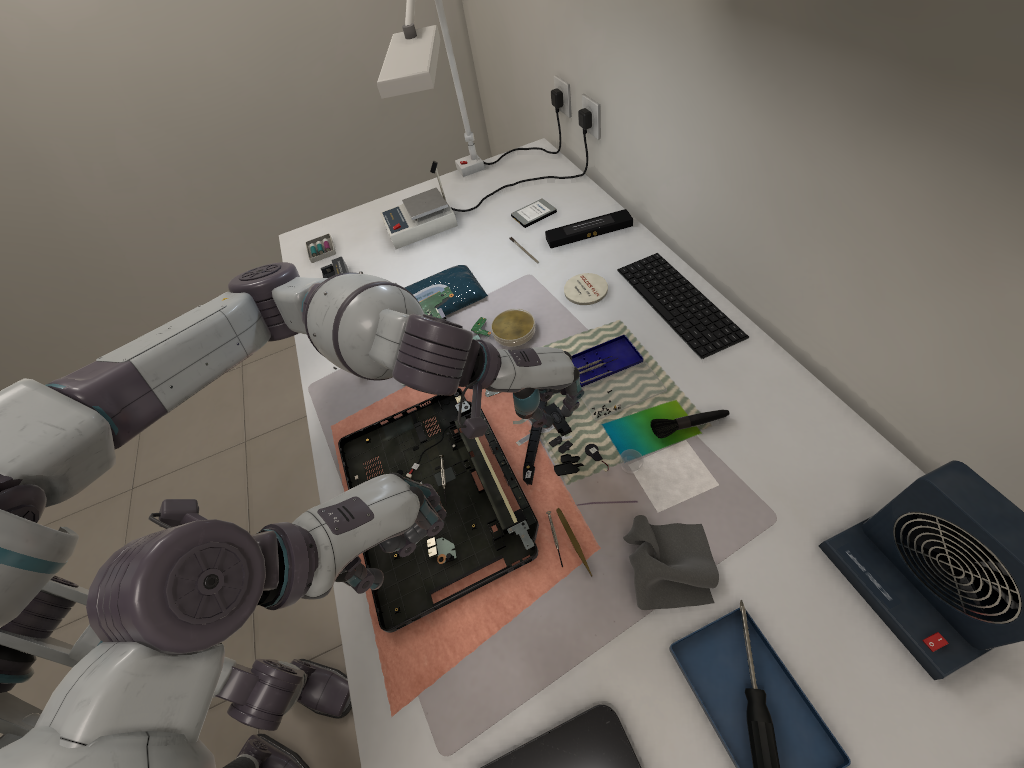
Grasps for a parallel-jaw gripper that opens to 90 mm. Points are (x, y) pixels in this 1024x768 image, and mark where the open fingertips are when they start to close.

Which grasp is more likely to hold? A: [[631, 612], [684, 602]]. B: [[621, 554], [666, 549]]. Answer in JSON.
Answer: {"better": "B", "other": "slips"}

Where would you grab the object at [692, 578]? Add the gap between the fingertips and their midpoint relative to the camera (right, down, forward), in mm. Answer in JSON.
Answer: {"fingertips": [[619, 567], [670, 552]], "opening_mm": 76, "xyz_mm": [186, 246, 650]}

